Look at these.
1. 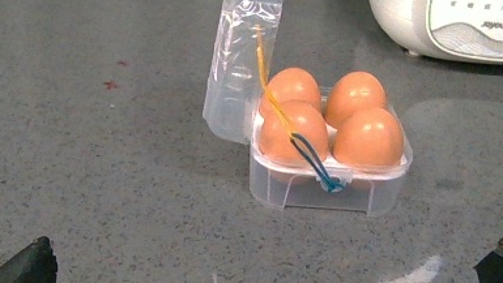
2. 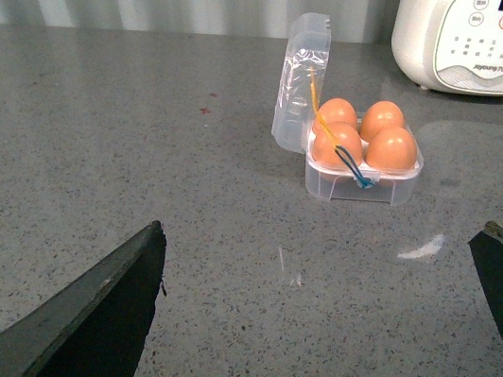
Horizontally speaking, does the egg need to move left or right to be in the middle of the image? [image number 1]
left
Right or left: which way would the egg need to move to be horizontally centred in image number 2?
left
